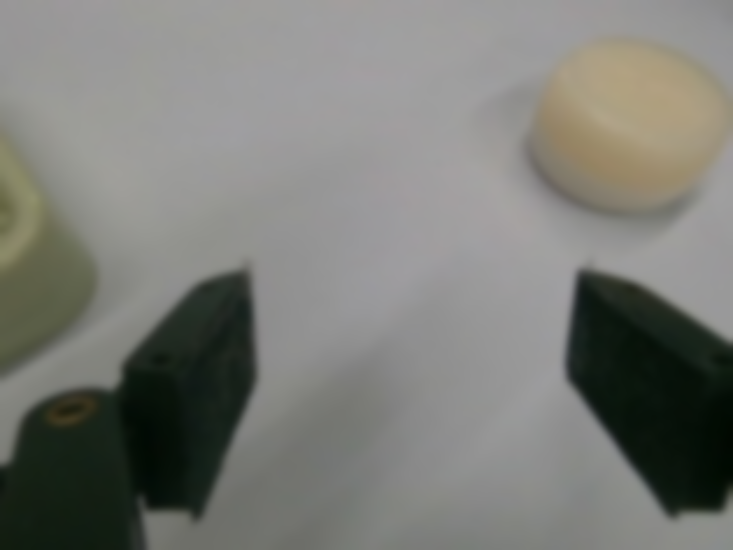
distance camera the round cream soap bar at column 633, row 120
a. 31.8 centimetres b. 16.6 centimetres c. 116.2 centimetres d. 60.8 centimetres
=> b. 16.6 centimetres
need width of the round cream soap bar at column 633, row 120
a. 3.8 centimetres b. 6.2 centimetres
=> b. 6.2 centimetres
